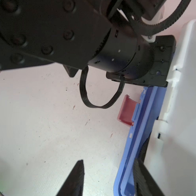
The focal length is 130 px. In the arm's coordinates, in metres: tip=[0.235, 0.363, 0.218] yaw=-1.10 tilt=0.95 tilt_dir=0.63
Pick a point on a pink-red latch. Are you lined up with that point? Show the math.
Pink-red latch: pixel (126, 110)
Going straight down, the gripper lands at: (123, 164)
Gap right in the picture ≈ 0.011 m
Gap up in the picture ≈ 0.079 m
Picture right, in the arm's axes = (cos(yaw), sin(yaw)) = (cos(-1.10), sin(-1.10)) = (0.454, -0.891)
Picture up, in the arm's axes = (-sin(yaw), cos(yaw)) = (0.891, 0.454)
Move = gap right · picture right + gap up · picture up = 0.011 · (0.454, -0.891) + 0.079 · (0.891, 0.454) = (0.075, 0.026) m
Goal = tip + move = (0.235, 0.363) + (0.075, 0.026) = (0.310, 0.389) m
Distance to move = √(0.075² + 0.026²) = 0.079 m
Lined up (within 0.02 m)? 0.079 ≥ 0.02, so no
